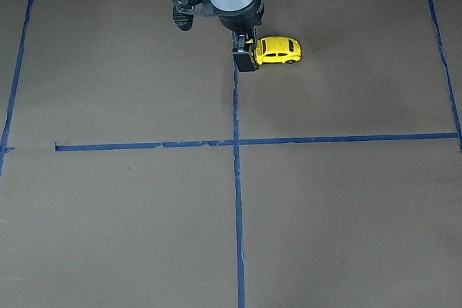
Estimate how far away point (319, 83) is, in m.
0.886
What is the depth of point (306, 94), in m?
0.877
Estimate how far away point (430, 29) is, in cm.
94.6
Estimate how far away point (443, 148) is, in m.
0.846
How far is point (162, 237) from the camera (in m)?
0.763
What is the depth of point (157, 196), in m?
0.787
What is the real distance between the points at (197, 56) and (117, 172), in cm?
25.2
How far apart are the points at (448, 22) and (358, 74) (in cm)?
23.0
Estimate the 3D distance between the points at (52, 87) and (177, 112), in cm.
23.1
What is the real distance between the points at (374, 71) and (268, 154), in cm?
26.0
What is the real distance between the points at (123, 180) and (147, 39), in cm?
27.1
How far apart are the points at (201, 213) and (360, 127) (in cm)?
31.5
